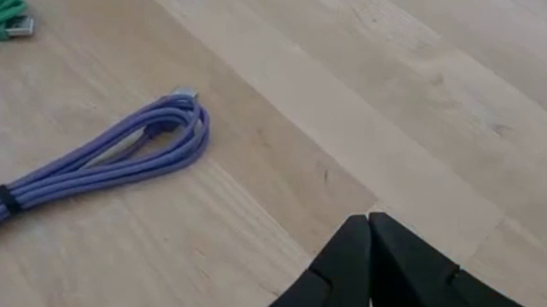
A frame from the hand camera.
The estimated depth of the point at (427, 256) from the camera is 76 millimeters.
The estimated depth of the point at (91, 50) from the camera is 267 millimeters.
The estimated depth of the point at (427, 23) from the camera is 315 millimeters.
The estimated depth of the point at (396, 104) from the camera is 263 millimeters.
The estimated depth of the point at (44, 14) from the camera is 281 millimeters.
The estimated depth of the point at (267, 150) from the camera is 235 millimeters.
